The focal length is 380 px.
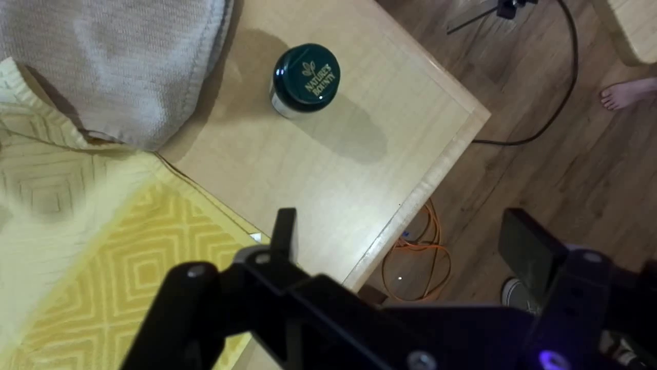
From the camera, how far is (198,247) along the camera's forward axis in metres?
0.350

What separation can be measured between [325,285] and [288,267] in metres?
0.020

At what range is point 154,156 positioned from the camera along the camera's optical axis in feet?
1.083

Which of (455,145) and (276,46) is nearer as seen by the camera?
(276,46)

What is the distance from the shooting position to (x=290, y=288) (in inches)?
3.72

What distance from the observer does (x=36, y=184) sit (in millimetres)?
319

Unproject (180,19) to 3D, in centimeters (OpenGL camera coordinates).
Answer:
(-12.9, 14.4, -32.4)

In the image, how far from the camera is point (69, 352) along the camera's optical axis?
1.068 feet

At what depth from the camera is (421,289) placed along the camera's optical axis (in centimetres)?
126.0

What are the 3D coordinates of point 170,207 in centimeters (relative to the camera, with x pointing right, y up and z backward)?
(-14.5, -2.0, -34.0)

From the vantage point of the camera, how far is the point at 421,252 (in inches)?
48.91

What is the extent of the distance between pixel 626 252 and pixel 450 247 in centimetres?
75.2

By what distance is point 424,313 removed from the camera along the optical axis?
0.094 meters

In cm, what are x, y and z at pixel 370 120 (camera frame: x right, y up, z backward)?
(4.0, 6.6, -38.0)

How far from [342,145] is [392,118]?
0.193ft

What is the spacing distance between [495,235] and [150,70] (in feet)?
4.194

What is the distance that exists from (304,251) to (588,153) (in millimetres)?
1402

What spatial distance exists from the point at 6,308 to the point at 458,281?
4.100 ft

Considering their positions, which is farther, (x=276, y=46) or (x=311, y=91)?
(x=276, y=46)

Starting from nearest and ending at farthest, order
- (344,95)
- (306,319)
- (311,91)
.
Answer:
(306,319) < (311,91) < (344,95)

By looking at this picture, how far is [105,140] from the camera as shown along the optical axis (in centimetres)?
31.3

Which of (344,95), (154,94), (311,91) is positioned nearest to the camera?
(311,91)

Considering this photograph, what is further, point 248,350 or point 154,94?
point 248,350
